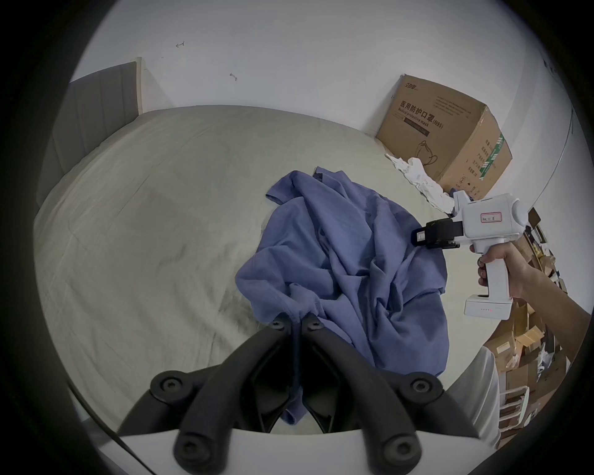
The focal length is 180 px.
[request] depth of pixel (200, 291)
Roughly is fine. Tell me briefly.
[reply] About 18 cm.
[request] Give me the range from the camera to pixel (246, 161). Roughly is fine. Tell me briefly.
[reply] 37 cm from the camera.
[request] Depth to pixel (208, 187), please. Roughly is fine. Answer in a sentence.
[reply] The depth is 29 cm.
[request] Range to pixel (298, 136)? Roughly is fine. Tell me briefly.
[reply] Somewhere near 55 cm.
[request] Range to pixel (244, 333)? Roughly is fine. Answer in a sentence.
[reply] The camera is 17 cm from pixel (244, 333).
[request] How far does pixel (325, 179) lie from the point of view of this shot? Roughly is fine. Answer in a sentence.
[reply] It's 34 cm away.
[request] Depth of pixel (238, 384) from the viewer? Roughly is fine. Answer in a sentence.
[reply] Pixel (238, 384) sits about 5 cm away.
